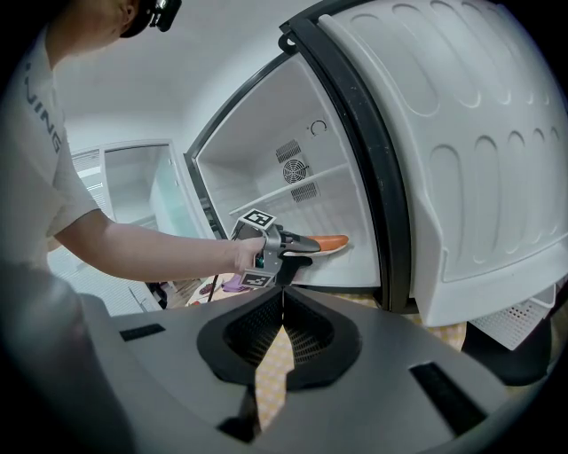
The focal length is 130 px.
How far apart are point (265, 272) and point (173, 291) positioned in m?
3.307

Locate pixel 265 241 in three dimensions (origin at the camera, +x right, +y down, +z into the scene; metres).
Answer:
(-0.035, 0.031, 0.249)

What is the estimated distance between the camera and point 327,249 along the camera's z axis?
31.4 centimetres

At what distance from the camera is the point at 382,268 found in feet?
0.463

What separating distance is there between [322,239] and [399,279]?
0.644 feet

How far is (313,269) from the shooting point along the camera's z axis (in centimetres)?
32.2

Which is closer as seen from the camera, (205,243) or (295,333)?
(295,333)

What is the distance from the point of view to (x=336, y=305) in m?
0.075

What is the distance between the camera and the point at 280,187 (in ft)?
1.425

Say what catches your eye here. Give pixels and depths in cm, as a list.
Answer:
- plate [330, 243]: 31.5 cm

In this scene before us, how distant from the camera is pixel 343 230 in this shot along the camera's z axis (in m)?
0.390

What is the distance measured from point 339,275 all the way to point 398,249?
0.173 meters

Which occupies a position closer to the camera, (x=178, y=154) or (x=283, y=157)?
(x=283, y=157)

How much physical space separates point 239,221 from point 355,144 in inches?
9.24

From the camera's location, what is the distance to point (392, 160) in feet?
0.302

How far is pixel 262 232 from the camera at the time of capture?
26.0cm

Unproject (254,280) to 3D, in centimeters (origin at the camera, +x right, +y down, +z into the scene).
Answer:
(-5.1, 9.5, 21.8)

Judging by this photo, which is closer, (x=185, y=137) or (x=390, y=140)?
(x=390, y=140)
